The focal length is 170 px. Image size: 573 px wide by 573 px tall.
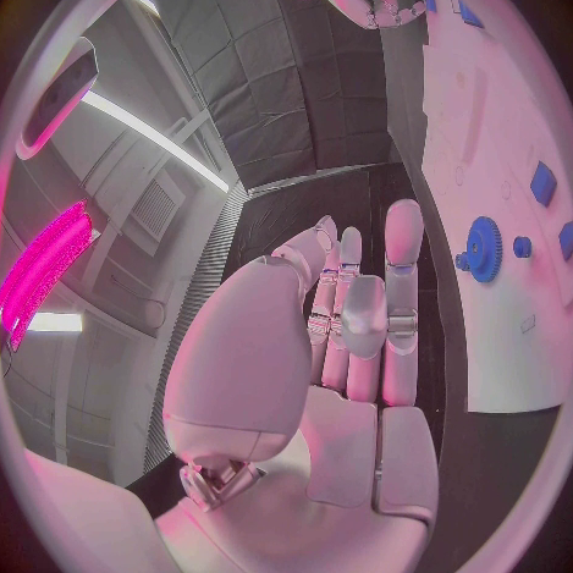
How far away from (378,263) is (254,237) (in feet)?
2.599

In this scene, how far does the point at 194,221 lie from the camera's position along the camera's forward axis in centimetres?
158.4

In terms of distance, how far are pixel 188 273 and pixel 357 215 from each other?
4.978 feet

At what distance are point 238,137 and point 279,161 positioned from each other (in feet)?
1.097

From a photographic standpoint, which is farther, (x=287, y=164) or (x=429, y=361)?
(x=287, y=164)

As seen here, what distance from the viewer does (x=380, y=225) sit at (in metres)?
0.767

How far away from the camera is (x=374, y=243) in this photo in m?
0.751

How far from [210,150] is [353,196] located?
2297mm

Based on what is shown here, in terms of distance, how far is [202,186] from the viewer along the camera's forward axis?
5.511 feet

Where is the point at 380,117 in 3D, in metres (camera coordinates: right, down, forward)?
(0.554, -0.809, 0.705)

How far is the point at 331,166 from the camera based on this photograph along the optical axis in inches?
41.58

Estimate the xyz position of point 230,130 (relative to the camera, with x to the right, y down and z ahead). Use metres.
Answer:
(-0.408, -0.899, 0.963)

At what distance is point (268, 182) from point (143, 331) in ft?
4.878

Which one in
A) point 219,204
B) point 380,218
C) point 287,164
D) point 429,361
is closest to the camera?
point 429,361

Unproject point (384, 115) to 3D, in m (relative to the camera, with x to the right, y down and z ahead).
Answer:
(0.570, -0.812, 0.684)

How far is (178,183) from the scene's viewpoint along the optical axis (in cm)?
144.1

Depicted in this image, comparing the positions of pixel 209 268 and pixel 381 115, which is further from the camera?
pixel 209 268

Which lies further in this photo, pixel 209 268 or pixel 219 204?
pixel 219 204

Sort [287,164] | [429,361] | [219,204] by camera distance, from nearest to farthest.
[429,361]
[287,164]
[219,204]

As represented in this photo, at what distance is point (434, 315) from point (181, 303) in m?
1.864

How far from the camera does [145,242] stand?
1182 mm

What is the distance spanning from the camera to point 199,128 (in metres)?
1.842

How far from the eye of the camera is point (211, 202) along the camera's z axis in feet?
5.713
